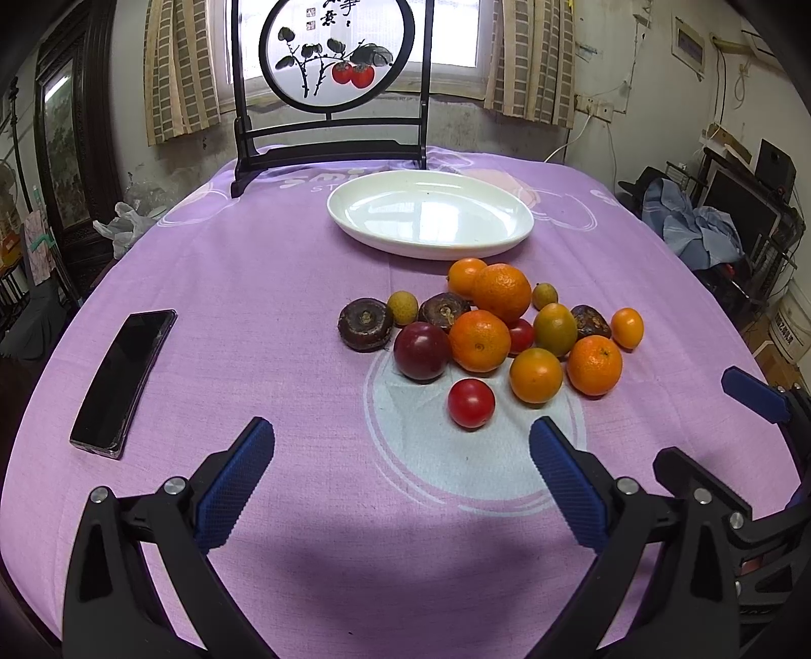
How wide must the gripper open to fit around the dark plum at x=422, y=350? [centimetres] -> roughly 3.9 centimetres
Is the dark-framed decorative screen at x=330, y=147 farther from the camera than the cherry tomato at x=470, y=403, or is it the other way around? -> Farther: the dark-framed decorative screen
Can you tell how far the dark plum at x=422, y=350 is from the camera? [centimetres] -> 20.0 centimetres.
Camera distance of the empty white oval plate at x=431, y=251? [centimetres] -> Around 28.2 centimetres.
